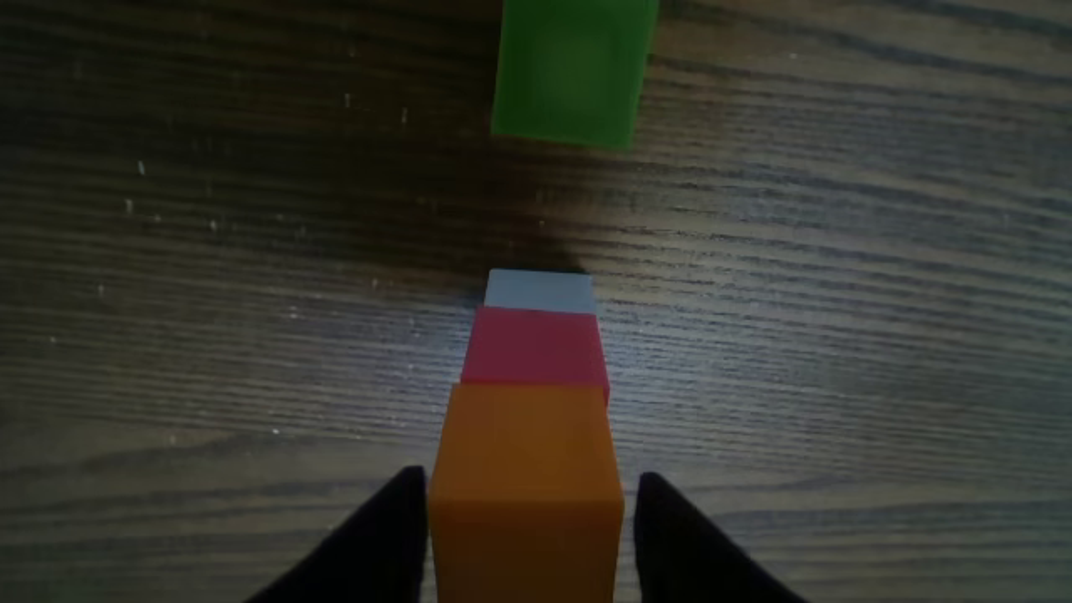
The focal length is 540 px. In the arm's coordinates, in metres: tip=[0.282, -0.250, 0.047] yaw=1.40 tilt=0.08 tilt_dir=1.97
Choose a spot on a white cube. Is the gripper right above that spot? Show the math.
White cube: pixel (540, 292)
Going straight down, the gripper lands at: (525, 503)
Offset right in the picture ≈ 0.004 m
Offset up in the picture ≈ 0.022 m
Picture right, in the arm's axes = (cos(yaw), sin(yaw)) = (cos(1.40), sin(1.40)) = (0.170, 0.985)
Picture up, in the arm's axes = (-sin(yaw), cos(yaw)) = (-0.985, 0.170)
Move = offset right × picture right + offset up × picture up = 0.004 × (0.170, 0.985) + 0.022 × (-0.985, 0.170) = (-0.021, 0.008) m
Goal = tip + move = (0.282, -0.250) + (-0.021, 0.008) = (0.261, -0.242) m
Length of the move = √((-0.021)² + 0.008²) = 0.022 m
Lined up (within 0.02 m)? 0.022 ≥ 0.02, so no
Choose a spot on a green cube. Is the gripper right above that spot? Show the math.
Green cube: pixel (572, 67)
Going straight down, the gripper lands at: (525, 503)
Offset right in the picture ≈ 0.009 m
Offset up in the picture ≈ 0.071 m
Picture right, in the arm's axes = (cos(yaw), sin(yaw)) = (cos(1.40), sin(1.40)) = (0.170, 0.985)
Picture up, in the arm's axes = (-sin(yaw), cos(yaw)) = (-0.985, 0.170)
Move = offset right × picture right + offset up × picture up = 0.009 × (0.170, 0.985) + 0.071 × (-0.985, 0.170) = (-0.068, 0.021) m
Goal = tip + move = (0.282, -0.250) + (-0.068, 0.021) = (0.214, -0.229) m
Length of the move = √((-0.068)² + 0.021²) = 0.071 m
Lined up (within 0.02 m)? 0.071 ≥ 0.02, so no
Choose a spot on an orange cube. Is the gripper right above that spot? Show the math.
Orange cube: pixel (526, 520)
Going straight down, the gripper lands at: (525, 503)
Offset right in the picture ≈ 0.001 m
Offset up in the picture ≈ 0.014 m, after correcting for the viewing angle (in raw pixels, the point is below the landing spot)
Picture right, in the arm's axes = (cos(yaw), sin(yaw)) = (cos(1.40), sin(1.40)) = (0.170, 0.985)
Picture up, in the arm's axes = (-sin(yaw), cos(yaw)) = (-0.985, 0.170)
Move = offset right × picture right + offset up × picture up = 0.001 × (0.170, 0.985) + 0.014 × (-0.985, 0.170) = (-0.014, 0.003) m
Goal = tip + move = (0.282, -0.250) + (-0.014, 0.003) = (0.268, -0.247) m
Length of the move = √((-0.014)² + 0.003²) = 0.014 m
Lined up (within 0.02 m)? 0.014 < 0.02, so yes
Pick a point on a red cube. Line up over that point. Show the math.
Red cube: pixel (536, 350)
Going straight down, the gripper lands at: (525, 503)
Offset right in the picture ≈ 0.003 m
Offset up in the picture ≈ 0.021 m
Picture right, in the arm's axes = (cos(yaw), sin(yaw)) = (cos(1.40), sin(1.40)) = (0.170, 0.985)
Picture up, in the arm's axes = (-sin(yaw), cos(yaw)) = (-0.985, 0.170)
Move = offset right × picture right + offset up × picture up = 0.003 × (0.170, 0.985) + 0.021 × (-0.985, 0.170) = (-0.020, 0.007) m
Goal = tip + move = (0.282, -0.250) + (-0.020, 0.007) = (0.262, -0.243) m
Length of the move = √((-0.020)² + 0.007²) = 0.021 m
Lined up already (within 0.02 m)? 0.021 ≥ 0.02, so no
